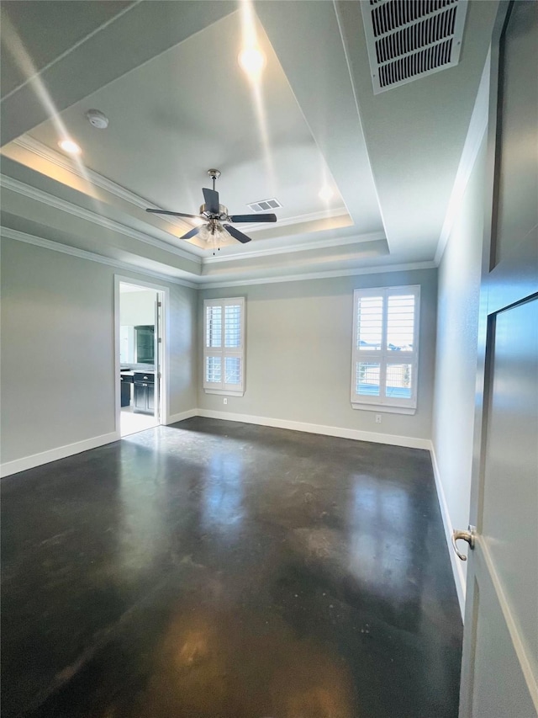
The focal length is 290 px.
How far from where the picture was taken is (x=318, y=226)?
12.4 feet

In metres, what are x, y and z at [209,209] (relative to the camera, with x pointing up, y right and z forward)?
(1.39, -0.55, 2.71)

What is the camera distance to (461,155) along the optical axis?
1.84 m

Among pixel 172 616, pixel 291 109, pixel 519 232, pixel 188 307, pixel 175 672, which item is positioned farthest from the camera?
pixel 188 307

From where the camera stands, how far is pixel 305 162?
8.55ft

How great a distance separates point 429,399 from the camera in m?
4.12

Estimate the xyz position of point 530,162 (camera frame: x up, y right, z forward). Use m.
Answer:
(0.40, 0.52, 0.59)

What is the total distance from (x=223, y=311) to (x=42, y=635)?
478 cm

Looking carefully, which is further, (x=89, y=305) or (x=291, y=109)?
(x=89, y=305)

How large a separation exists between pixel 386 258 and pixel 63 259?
4172mm

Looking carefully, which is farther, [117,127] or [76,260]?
[76,260]

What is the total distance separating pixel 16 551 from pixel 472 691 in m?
2.71

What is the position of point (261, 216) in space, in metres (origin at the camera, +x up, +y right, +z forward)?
(1.29, -0.07, 2.67)

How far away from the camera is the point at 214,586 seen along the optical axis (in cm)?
180

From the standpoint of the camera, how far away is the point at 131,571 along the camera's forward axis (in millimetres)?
1915

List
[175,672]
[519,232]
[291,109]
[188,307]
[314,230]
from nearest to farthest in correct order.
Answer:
[519,232]
[175,672]
[291,109]
[314,230]
[188,307]

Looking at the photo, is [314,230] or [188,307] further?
[188,307]

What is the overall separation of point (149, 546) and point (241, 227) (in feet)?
12.3

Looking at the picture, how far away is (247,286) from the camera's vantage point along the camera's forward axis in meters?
5.42

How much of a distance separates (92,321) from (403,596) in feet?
14.4

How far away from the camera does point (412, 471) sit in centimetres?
343

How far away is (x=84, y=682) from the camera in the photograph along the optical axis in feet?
4.22

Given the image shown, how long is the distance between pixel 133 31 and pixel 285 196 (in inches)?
85.9
